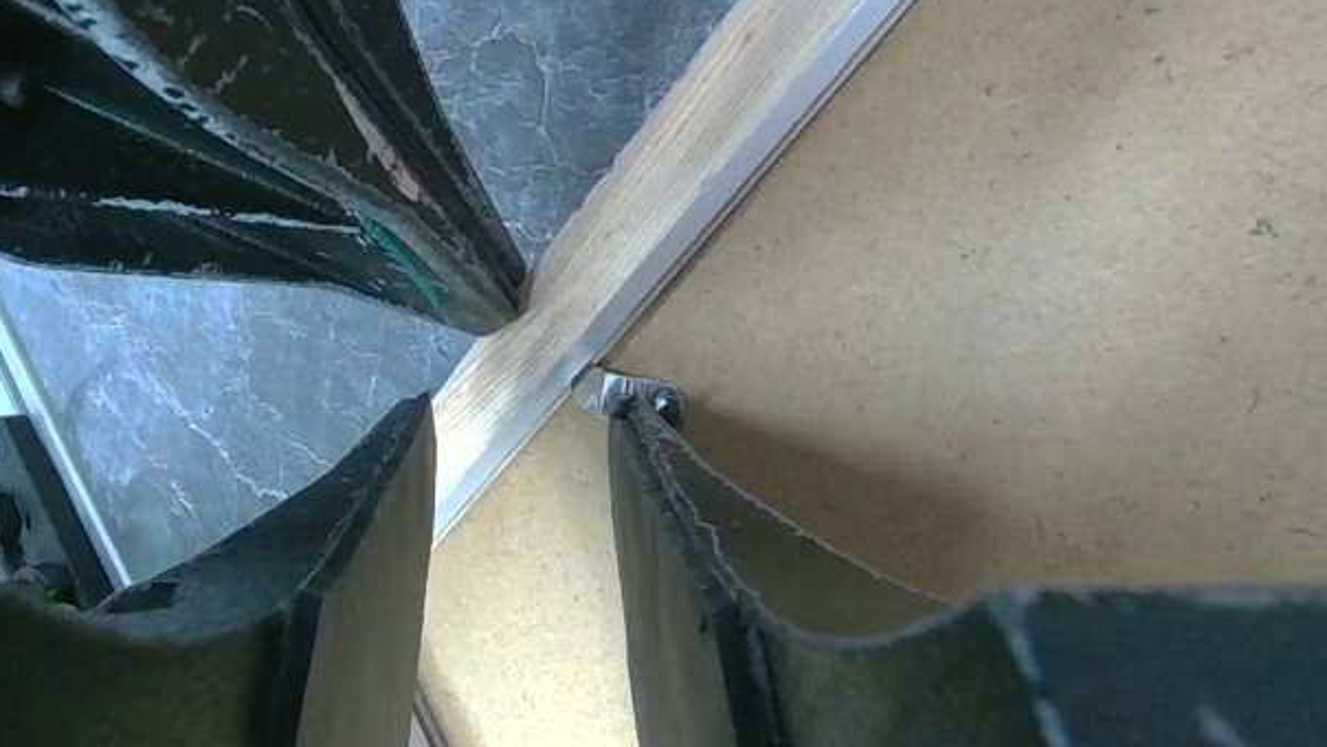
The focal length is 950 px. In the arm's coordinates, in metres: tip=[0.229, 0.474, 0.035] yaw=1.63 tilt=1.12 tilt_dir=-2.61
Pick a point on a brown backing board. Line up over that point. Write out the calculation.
Brown backing board: pixel (934, 335)
Spot straight below the gripper: (566, 414)
Gap right in the picture ≈ 0.059 m
Gap up in the picture ≈ 0.012 m
Picture right, in the arm's axes = (cos(yaw), sin(yaw)) = (cos(1.63), sin(1.63)) = (-0.059, 0.998)
Picture up, in the arm's axes = (-sin(yaw), cos(yaw)) = (-0.998, -0.059)
Move = gap right · picture right + gap up · picture up = 0.059 · (-0.059, 0.998) + 0.012 · (-0.998, -0.059) = (-0.015, 0.058) m
New position = tip + move = (0.229, 0.474) + (-0.015, 0.058) = (0.214, 0.532) m
Distance to move = √((-0.015)² + 0.058²) = 0.060 m
Lined up to begin with (within 0.02 m)? 0.060 ≥ 0.02, so no
